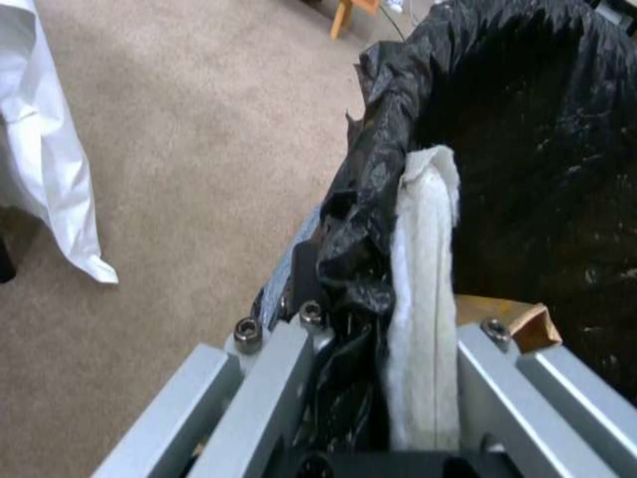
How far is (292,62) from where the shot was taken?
1192 millimetres

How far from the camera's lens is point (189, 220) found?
25.67 inches

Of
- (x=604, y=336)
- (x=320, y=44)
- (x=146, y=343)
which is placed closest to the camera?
(x=604, y=336)

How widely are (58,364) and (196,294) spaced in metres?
0.199

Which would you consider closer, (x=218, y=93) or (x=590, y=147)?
(x=590, y=147)

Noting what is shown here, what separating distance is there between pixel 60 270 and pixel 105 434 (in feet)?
0.734

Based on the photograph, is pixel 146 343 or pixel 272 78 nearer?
pixel 146 343

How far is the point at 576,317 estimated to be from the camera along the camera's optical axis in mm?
197

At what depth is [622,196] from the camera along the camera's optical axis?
16.9 cm

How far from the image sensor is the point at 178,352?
50.8cm

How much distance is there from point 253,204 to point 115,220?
10.66 inches

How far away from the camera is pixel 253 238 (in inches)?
26.85

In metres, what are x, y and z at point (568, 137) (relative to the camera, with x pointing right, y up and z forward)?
(0.124, 0.038, 0.161)

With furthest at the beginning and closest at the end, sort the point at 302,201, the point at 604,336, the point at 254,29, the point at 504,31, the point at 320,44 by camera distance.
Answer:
1. the point at 320,44
2. the point at 254,29
3. the point at 302,201
4. the point at 604,336
5. the point at 504,31

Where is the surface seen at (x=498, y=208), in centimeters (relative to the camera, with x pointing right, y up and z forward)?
(10.8, 1.4, 19.4)

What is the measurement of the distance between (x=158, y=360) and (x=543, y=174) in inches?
20.12

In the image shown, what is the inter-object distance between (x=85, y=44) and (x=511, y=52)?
3.406 ft

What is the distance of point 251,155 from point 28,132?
0.466 m

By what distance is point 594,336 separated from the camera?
19.3cm

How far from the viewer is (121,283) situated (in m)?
0.535

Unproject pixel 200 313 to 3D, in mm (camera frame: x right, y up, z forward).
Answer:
(-203, -95, 556)

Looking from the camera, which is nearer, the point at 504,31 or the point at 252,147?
the point at 504,31

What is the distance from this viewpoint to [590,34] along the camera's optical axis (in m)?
0.132
